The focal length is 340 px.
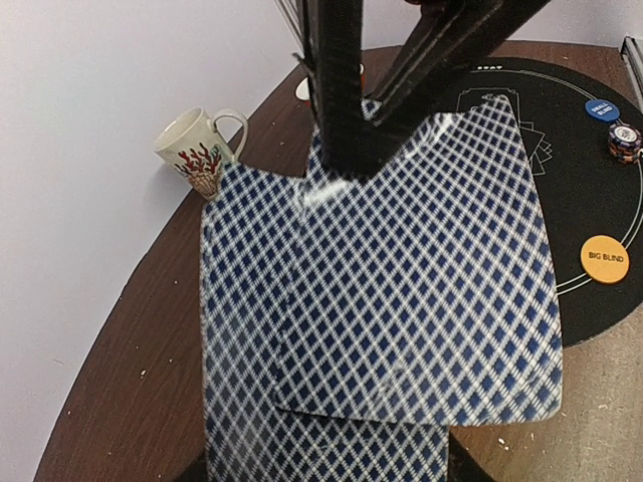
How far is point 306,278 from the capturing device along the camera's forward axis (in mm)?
73

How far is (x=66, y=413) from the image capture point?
40.0cm

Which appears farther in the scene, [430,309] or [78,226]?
[78,226]

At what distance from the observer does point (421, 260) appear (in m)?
0.07

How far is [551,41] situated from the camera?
44.0 cm

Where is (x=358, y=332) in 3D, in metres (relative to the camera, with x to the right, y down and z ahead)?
(0.005, 0.017, 0.067)

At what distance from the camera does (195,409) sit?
0.32m

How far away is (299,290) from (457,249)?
1.37 inches

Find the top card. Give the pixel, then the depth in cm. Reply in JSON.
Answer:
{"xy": [433, 270], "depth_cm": 6.8}

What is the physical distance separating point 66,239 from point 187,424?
350 mm

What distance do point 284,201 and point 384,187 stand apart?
24 millimetres

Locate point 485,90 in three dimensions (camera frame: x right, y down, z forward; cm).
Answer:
(22.4, -23.2, 41.7)

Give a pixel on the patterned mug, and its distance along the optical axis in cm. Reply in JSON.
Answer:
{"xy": [198, 151], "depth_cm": 42.0}

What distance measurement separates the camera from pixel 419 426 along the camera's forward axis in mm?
61

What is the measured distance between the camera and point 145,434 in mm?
322

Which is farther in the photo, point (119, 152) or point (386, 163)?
point (119, 152)

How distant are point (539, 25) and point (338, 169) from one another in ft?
2.10

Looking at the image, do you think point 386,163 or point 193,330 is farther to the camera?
point 193,330

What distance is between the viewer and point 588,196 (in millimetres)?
268
